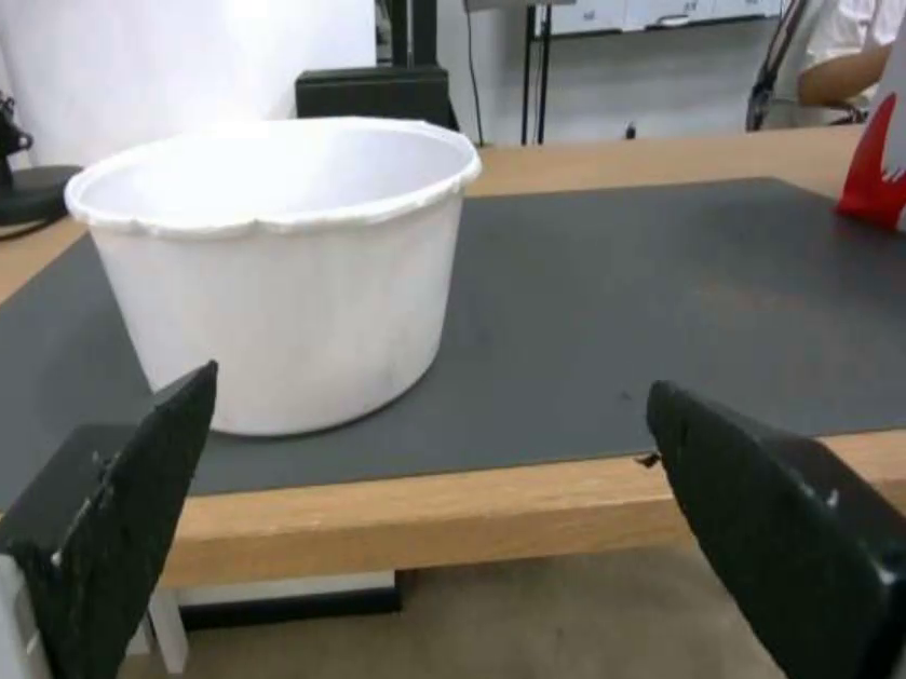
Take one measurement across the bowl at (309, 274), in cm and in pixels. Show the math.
Actual size ≈ 17.4 cm
Edge pixels: (113, 290), (452, 264)
Size in the image = √((452 − 113)² + (290 − 264)²) = 340 px
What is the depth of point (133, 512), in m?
0.09
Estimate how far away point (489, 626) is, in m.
1.13
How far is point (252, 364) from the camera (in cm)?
24.8
